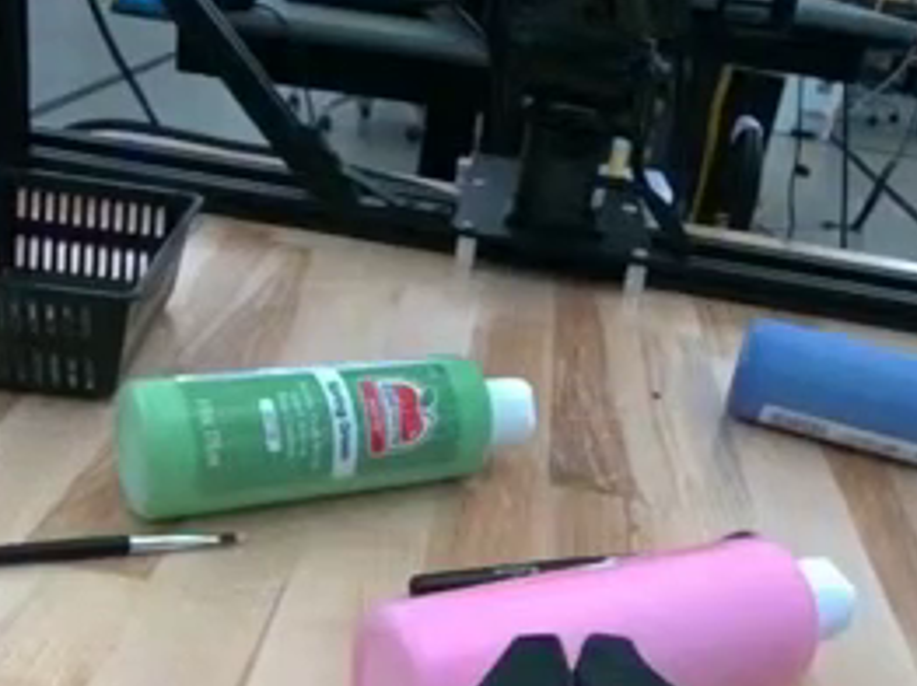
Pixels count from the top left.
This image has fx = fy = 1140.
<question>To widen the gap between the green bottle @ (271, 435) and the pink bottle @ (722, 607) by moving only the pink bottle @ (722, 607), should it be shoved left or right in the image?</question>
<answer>right</answer>
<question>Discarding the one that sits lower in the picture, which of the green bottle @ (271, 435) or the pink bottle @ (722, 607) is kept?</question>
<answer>the green bottle</answer>
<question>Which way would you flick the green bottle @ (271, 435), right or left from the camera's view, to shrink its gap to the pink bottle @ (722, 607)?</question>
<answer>right</answer>
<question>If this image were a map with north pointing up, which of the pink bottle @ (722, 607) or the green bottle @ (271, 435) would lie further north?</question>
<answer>the green bottle</answer>
